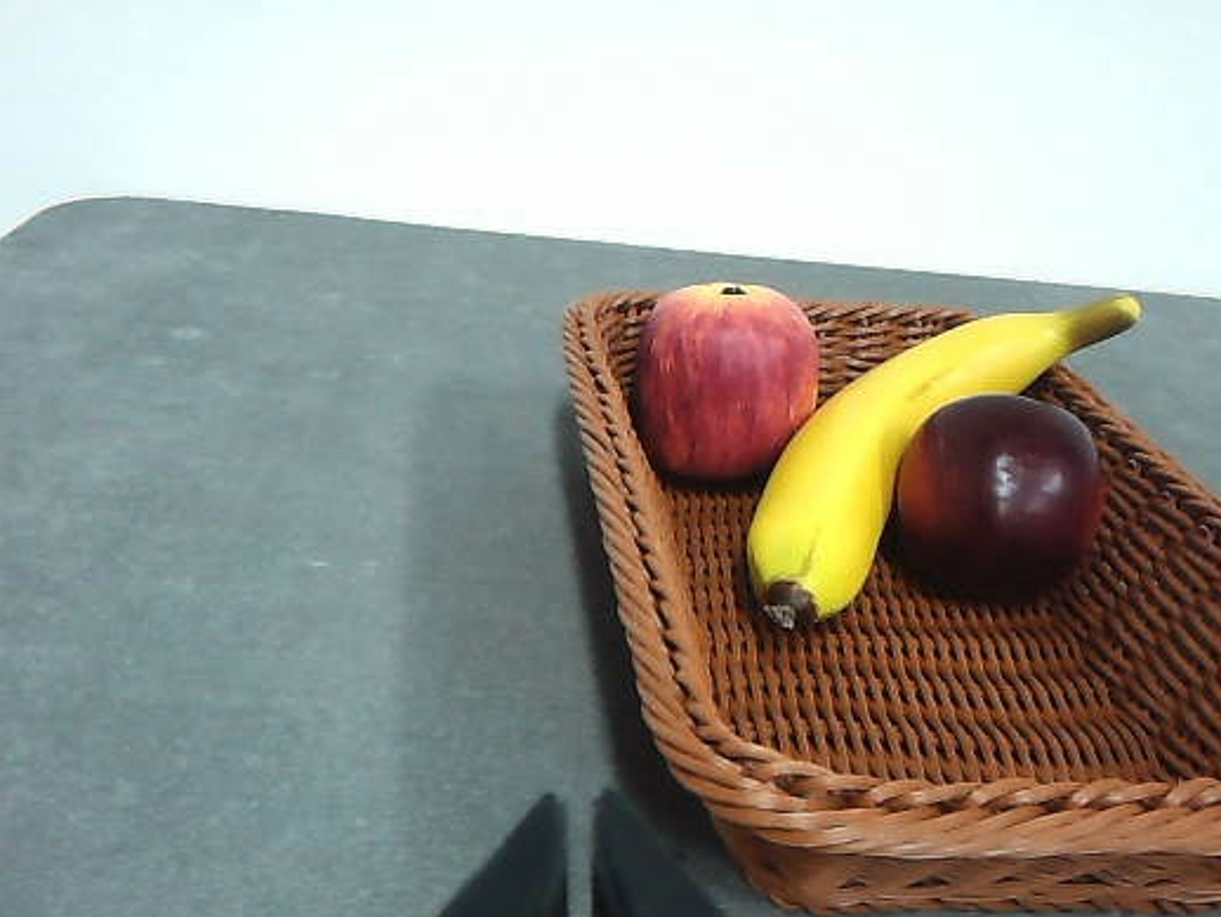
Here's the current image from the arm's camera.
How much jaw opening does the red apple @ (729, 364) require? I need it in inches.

Approximately 2.6in.

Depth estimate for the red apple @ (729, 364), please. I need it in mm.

Approximately 376mm.

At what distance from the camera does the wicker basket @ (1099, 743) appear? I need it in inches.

Approximately 12.2in.

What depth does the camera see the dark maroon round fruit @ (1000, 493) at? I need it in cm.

Approximately 33.2cm.

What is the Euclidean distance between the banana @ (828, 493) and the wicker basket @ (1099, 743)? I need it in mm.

Approximately 107mm.

